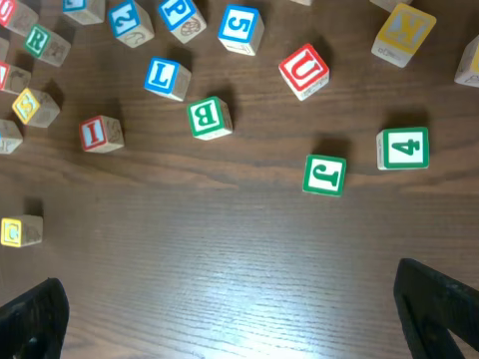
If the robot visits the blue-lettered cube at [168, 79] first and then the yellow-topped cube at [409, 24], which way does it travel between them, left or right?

right

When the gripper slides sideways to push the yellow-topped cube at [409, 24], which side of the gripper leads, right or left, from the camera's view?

right

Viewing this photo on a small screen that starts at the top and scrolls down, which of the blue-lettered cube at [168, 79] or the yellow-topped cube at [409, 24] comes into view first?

the yellow-topped cube

